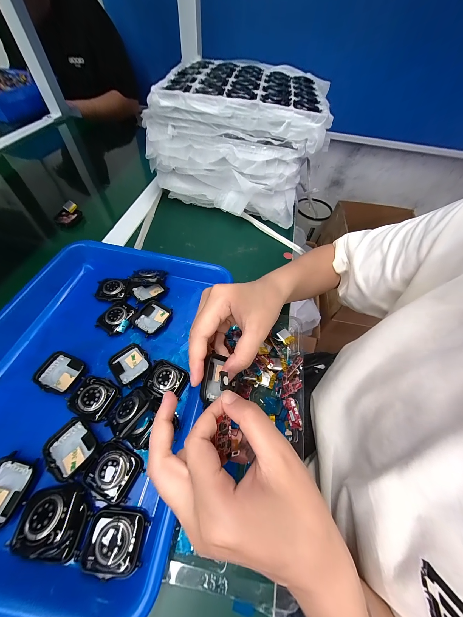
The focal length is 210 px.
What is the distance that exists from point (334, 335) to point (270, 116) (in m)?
0.811

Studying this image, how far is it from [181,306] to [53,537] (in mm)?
229

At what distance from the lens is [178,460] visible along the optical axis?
140 millimetres

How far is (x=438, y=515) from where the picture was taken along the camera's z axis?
0.473 feet

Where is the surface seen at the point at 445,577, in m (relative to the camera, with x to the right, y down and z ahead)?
(0.127, 0.160, 0.128)

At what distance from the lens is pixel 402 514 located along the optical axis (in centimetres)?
15.9

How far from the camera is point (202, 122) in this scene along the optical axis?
35.4 centimetres

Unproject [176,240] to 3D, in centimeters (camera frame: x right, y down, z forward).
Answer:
(-10.0, -12.5, 39.3)

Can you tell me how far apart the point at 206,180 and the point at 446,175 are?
3.998 feet

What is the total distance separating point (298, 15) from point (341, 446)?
800mm

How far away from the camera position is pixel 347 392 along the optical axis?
0.254 meters

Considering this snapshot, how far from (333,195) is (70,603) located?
1.441 m

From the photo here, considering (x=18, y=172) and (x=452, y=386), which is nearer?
(x=452, y=386)

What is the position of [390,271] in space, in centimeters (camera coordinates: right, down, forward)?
(17.9, -4.2, 24.1)

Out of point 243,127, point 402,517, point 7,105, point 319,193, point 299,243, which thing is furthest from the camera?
point 319,193

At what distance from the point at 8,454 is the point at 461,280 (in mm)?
408

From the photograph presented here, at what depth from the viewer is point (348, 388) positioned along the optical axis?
0.832 feet

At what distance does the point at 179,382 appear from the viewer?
231mm

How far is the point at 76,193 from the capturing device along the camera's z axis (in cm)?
94.0

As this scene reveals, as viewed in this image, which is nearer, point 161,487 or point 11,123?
point 161,487

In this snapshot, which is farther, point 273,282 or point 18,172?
point 18,172

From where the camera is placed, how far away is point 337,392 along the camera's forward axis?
266 millimetres

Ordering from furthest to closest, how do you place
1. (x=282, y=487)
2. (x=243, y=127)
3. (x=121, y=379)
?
1. (x=243, y=127)
2. (x=121, y=379)
3. (x=282, y=487)
